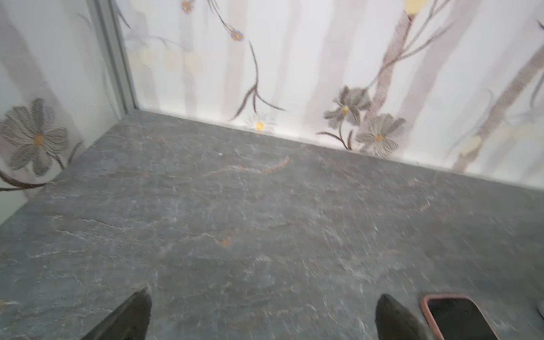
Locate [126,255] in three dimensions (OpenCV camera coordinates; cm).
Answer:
(-18.2, 10.0, 27.3)

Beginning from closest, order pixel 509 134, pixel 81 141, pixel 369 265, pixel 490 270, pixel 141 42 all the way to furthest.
pixel 369 265 < pixel 490 270 < pixel 81 141 < pixel 141 42 < pixel 509 134

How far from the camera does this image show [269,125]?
55.1 centimetres

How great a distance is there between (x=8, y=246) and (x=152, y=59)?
38.2cm

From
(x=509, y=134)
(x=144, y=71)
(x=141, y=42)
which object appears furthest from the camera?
(x=509, y=134)

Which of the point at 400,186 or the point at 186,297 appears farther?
the point at 400,186

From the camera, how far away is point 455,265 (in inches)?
13.85

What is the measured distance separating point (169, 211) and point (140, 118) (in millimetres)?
259

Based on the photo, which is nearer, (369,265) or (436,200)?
(369,265)

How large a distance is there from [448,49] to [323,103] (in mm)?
239

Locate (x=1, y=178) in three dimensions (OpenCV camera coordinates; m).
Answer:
(-0.382, 0.011, 0.302)

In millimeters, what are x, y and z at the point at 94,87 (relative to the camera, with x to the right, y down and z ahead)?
(-353, -153, 436)

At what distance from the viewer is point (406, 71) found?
1.534 ft

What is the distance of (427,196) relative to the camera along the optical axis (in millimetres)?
457

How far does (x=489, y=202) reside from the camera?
48.0cm

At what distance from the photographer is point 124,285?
24.9cm

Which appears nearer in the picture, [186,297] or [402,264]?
[186,297]

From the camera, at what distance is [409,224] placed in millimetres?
395

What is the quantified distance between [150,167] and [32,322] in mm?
228

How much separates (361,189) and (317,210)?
4.59 inches

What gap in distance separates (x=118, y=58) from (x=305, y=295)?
53.9cm

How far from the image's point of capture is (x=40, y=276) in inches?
9.47

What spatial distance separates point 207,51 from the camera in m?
0.46
